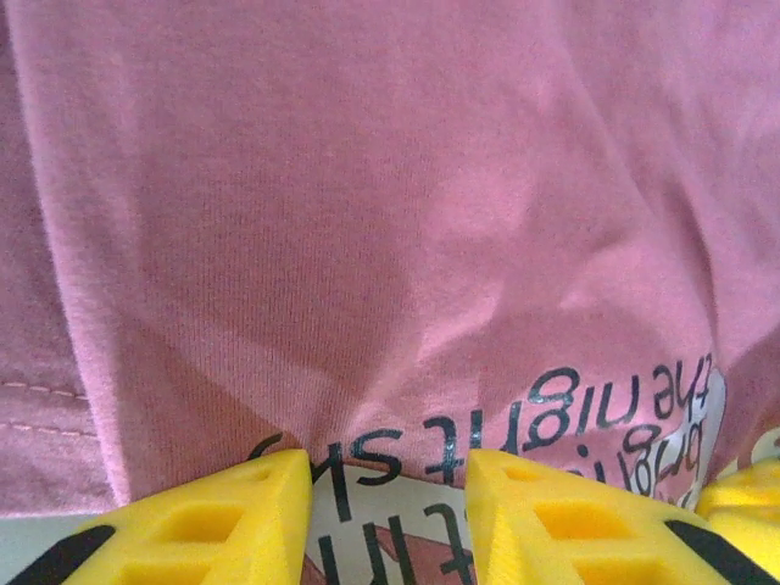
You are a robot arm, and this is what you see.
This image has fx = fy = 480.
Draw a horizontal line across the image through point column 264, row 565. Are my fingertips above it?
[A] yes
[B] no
[A]
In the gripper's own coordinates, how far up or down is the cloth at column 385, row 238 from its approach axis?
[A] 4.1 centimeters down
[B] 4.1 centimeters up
[B]
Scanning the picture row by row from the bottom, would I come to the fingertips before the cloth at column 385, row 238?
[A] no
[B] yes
[B]
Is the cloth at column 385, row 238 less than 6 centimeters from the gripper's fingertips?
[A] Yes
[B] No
[A]
